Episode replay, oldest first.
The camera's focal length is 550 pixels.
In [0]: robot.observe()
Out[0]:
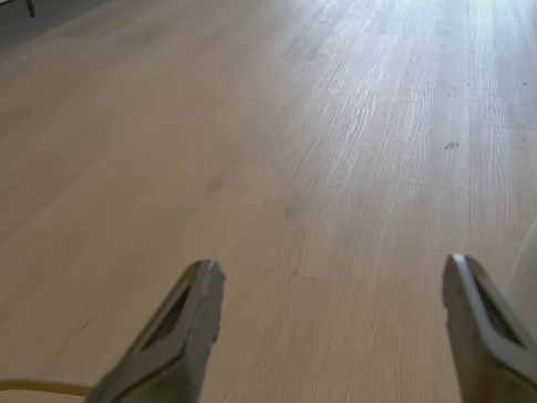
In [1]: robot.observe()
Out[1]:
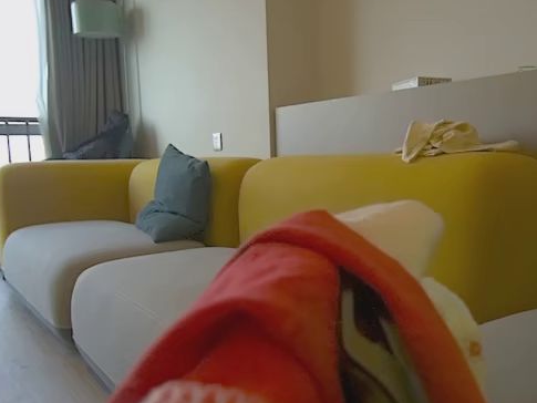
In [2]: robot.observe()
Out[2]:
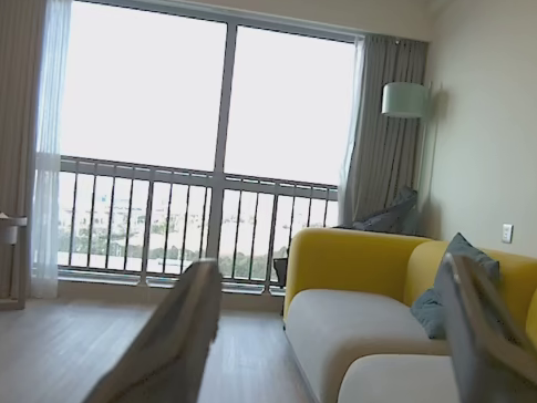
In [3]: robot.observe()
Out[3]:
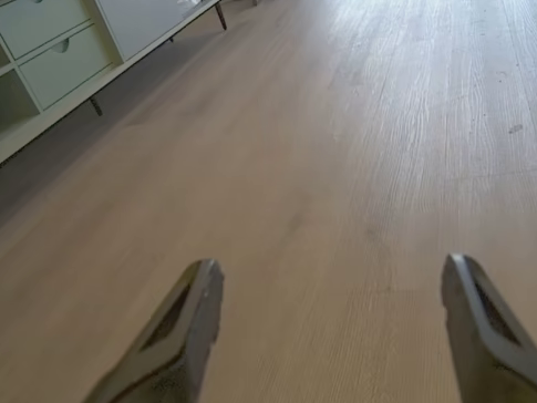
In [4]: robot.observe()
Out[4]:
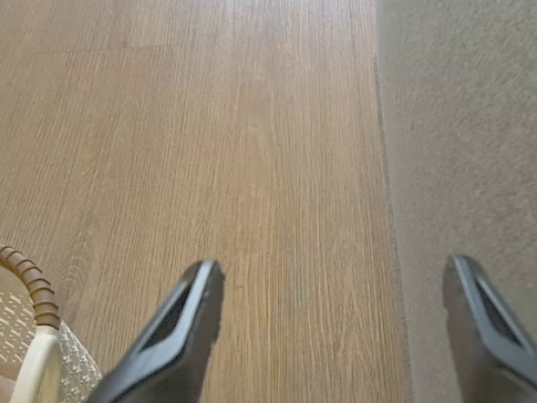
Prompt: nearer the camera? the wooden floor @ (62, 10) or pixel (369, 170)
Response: pixel (369, 170)

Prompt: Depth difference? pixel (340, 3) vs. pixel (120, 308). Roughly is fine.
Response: around 18 centimeters

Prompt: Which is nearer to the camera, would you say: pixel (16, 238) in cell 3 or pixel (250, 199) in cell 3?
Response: pixel (250, 199) in cell 3

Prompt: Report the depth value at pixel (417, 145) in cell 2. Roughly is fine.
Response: around 366 centimeters

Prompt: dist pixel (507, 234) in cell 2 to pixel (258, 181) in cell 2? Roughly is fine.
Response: around 184 centimeters

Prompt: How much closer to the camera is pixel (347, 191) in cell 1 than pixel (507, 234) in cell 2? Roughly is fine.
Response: 86 centimeters

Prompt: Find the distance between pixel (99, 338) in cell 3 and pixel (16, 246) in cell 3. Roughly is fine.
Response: around 53 centimeters

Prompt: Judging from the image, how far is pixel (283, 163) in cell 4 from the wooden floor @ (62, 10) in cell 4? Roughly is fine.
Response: around 37 centimeters

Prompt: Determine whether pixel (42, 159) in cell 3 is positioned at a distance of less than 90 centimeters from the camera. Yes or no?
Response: no

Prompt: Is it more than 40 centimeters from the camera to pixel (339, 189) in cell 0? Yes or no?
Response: yes

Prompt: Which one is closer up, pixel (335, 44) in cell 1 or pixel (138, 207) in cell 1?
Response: pixel (335, 44) in cell 1

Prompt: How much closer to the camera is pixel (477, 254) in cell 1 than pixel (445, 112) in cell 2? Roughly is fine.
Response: 213 centimeters

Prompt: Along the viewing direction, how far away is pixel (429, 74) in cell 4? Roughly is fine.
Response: around 21 centimeters

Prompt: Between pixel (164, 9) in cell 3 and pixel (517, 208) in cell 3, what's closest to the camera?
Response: pixel (517, 208) in cell 3

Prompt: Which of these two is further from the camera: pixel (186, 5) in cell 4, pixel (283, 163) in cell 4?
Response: pixel (186, 5) in cell 4

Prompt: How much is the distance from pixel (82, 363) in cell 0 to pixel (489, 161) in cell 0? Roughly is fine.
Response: around 81 centimeters

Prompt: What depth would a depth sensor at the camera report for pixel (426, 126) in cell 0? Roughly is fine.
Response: around 119 centimeters

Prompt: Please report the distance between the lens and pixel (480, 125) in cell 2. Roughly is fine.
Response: around 276 centimeters

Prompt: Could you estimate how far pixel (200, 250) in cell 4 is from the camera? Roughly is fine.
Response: around 48 centimeters

